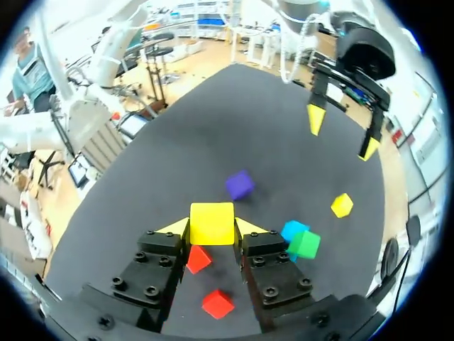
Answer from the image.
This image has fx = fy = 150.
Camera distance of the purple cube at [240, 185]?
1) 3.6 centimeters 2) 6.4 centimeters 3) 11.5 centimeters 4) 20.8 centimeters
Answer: 4
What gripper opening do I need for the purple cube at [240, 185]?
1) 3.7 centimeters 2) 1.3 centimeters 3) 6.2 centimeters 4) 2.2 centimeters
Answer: 1
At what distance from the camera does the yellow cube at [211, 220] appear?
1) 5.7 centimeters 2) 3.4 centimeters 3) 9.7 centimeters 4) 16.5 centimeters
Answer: 3
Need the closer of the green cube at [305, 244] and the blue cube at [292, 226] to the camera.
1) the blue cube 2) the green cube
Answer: 2
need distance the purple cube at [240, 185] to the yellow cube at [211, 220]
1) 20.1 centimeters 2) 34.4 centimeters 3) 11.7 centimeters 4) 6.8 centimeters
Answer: 3
